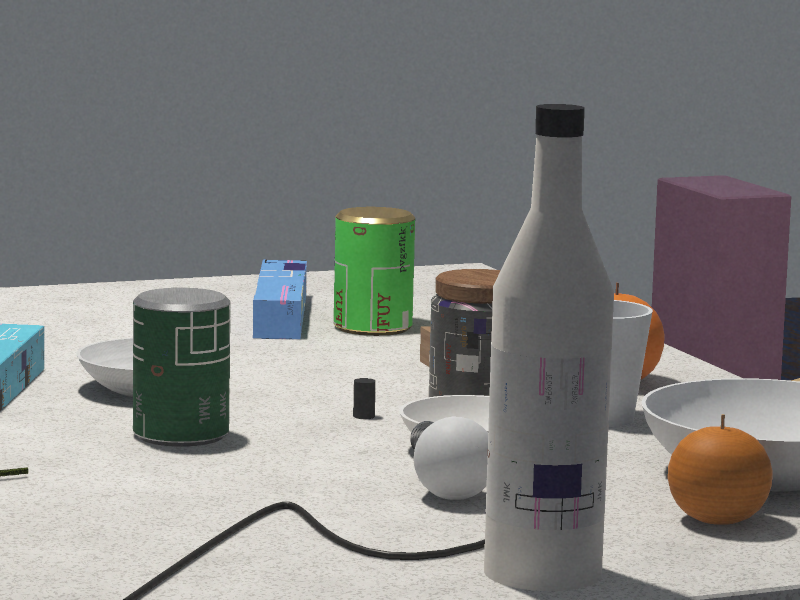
Query: please estimate depth for the bulb @ x=451, y=457
Report lengths in m. Leave out the unit.
Result: 1.69
Query: Tell me how far into the scene the box @ x=280, y=300 sits, measured from the camera. Report lengths in m. Leave out the unit.
Result: 2.22
Query: How far from the camera would you say the can @ x=181, y=366 is, in m? Leave out the unit.
Result: 1.83
Query: For this image, determine the depth of the cap @ x=364, y=398. Report lengths in m. Leave out the unit.
Result: 1.94
Query: If I'm looking through this camera, how far away is pixel x=580, y=577, in m? Leave out the unit.
Result: 1.54
Query: Report the depth value at pixel x=343, y=275. Report lengths in m. Leave out the unit.
Result: 2.25
Query: How far from the box @ x=280, y=300 is the can @ x=181, y=366, in m? Leave out the unit.
Result: 0.39
Query: From where this photo was taken, how far away is pixel x=460, y=385, in m? Leave out the unit.
Result: 1.96
